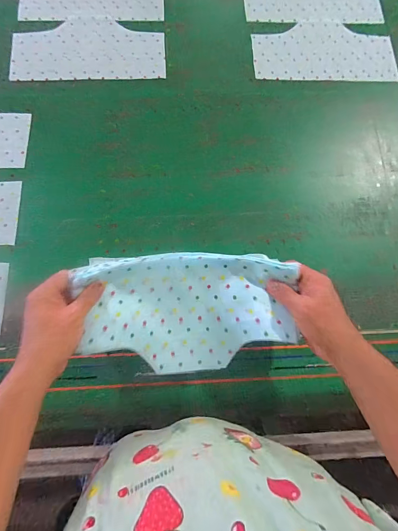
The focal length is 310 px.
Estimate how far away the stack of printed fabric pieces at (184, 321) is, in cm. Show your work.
Edges: (69, 286), (298, 281)
Actual span ~ 32.9 cm
Apparent span = sqrt((298 - 69)**2 + (286 - 281)**2) = 229 px
Depth = focal length * actual span / apparent span = 310 * 32.9 / 229 = 44.5 cm
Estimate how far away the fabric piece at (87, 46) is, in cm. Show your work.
Edges: (10, 52), (164, 49)
Actual span ~ 33.3 cm
Apparent span = sqrt((164 - 10)**2 + (52 - 49)**2) = 154 px
Depth = focal length * actual span / apparent span = 310 * 33.3 / 154 = 67.0 cm
